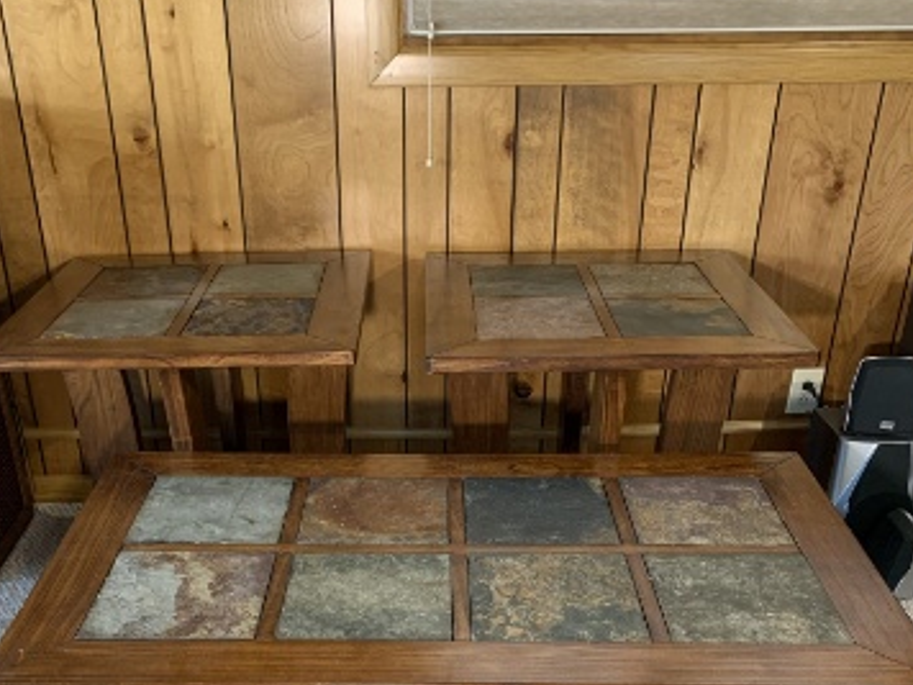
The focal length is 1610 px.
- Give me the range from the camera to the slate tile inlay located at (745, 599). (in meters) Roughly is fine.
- 2.16 meters.
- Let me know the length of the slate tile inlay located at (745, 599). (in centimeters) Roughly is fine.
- 26 centimeters.
